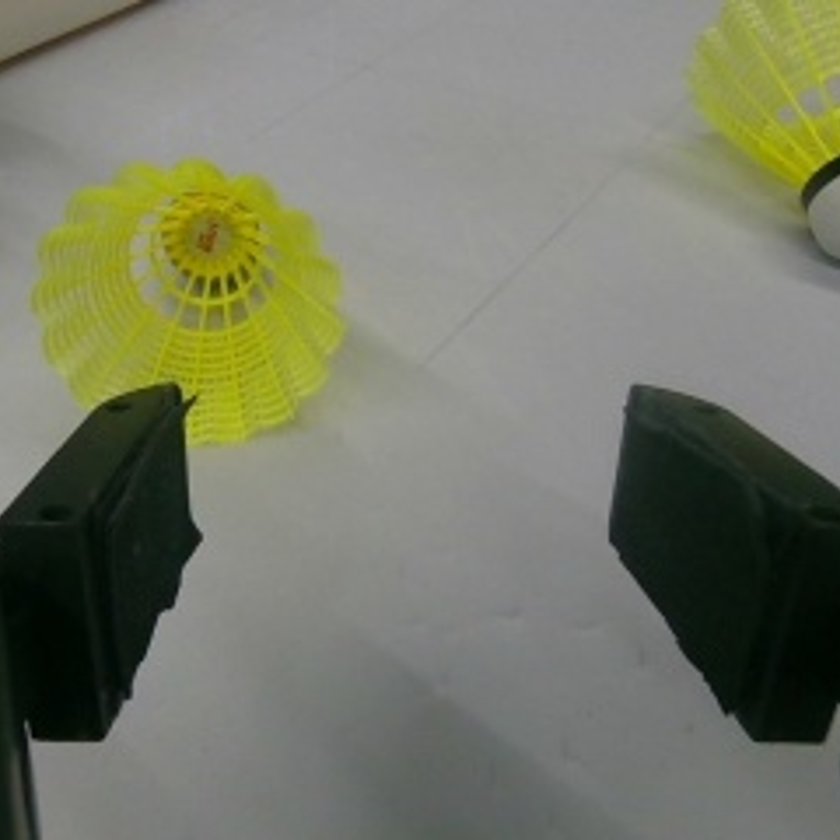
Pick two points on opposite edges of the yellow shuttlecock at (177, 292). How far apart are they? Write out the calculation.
Actual span ~ 6.4 cm
Edges: (44, 247), (332, 346)
Apparent span = sqrt((332 - 44)**2 + (346 - 247)**2) = 305 px
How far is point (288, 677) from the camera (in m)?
0.138
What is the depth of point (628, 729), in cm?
12.7
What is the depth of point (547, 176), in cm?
24.3
